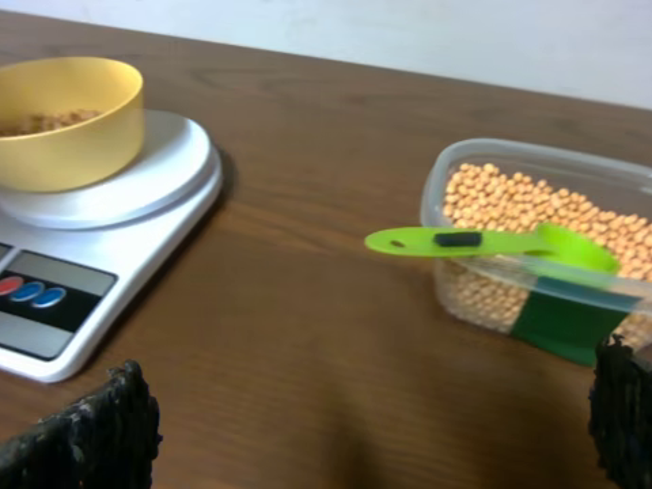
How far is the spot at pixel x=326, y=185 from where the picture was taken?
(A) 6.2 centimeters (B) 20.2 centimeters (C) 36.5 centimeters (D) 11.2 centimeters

C

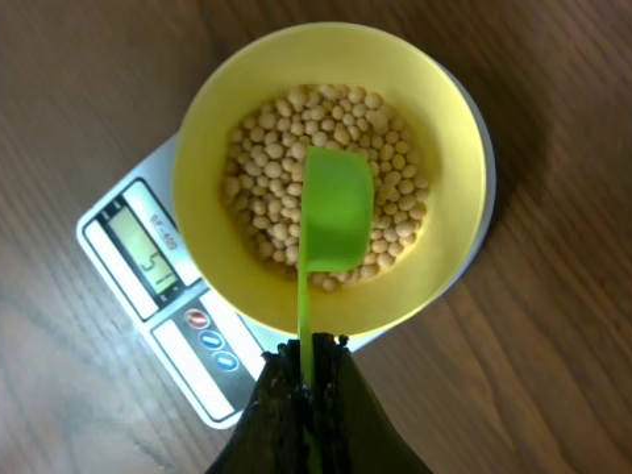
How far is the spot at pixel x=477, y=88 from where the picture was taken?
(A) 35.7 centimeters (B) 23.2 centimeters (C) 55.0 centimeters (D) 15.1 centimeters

B

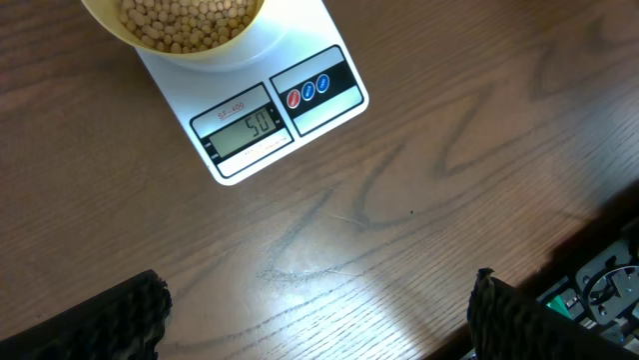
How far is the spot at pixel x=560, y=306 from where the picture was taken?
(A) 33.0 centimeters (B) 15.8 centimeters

A

